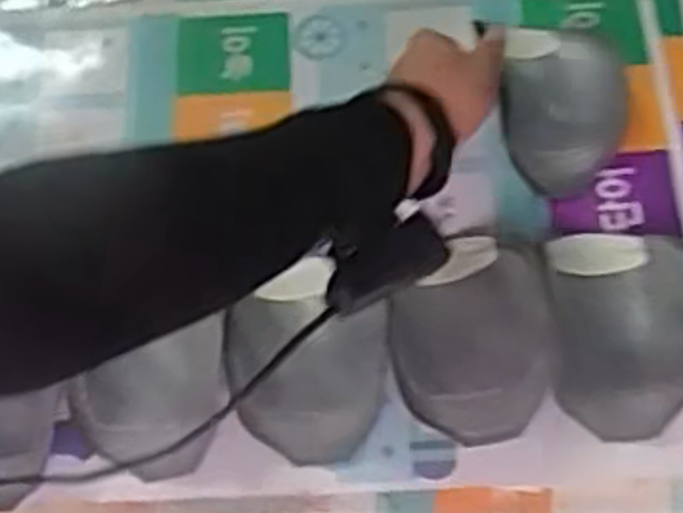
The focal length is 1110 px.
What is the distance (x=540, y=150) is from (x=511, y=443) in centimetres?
21.0

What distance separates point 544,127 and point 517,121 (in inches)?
0.74

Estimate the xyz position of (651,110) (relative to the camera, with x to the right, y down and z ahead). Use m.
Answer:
(0.219, -0.103, 0.798)

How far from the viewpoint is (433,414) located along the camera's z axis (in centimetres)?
69.4

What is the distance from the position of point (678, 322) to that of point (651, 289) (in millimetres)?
34

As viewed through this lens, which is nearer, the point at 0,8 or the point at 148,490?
the point at 148,490

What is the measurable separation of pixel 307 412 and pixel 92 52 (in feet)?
1.135

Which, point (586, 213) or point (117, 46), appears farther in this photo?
point (117, 46)

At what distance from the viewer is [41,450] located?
68.6cm

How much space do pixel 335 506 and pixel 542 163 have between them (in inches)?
10.81

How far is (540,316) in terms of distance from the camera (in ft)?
2.285

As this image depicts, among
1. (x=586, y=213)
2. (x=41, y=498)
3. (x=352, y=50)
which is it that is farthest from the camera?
(x=352, y=50)

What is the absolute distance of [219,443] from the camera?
0.690 meters

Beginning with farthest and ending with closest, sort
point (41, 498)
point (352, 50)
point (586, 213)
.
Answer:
point (352, 50) > point (586, 213) > point (41, 498)

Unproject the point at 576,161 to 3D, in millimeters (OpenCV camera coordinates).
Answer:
(162, -65, 777)

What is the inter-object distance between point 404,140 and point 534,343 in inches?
6.91

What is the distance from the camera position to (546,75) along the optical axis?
80.0 centimetres

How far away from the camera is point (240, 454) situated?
2.263 ft

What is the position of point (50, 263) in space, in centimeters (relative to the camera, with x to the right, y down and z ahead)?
(-13.0, 0.3, 49.0)

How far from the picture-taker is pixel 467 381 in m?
0.694

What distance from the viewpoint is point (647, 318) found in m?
0.696

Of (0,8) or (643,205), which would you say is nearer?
(643,205)

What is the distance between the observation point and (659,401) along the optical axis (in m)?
0.677
